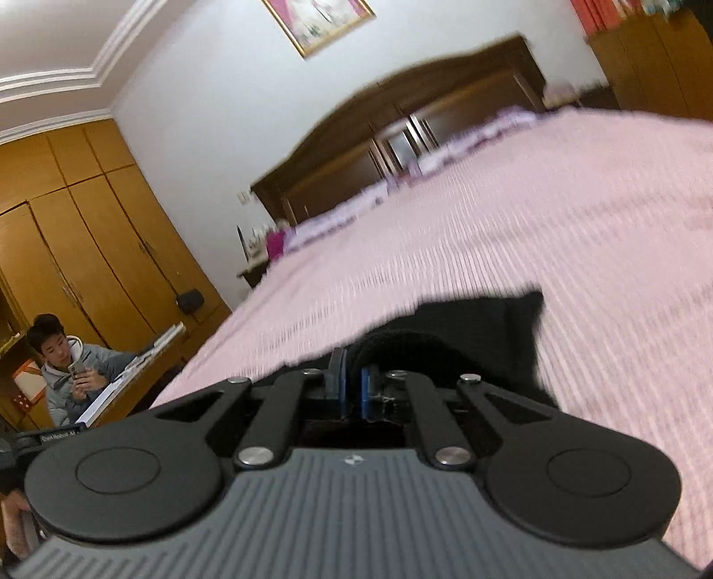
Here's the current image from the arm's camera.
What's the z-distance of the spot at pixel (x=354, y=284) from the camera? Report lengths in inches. ~26 inches.
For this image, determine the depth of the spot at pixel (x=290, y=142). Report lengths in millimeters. ~2231 millimeters.
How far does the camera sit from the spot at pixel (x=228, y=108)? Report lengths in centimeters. ~219 centimeters.
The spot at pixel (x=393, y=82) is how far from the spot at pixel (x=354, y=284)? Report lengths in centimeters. ~180 centimeters.
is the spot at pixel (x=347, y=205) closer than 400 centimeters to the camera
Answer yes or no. Yes.
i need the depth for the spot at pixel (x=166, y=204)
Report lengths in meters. ~2.67 meters.
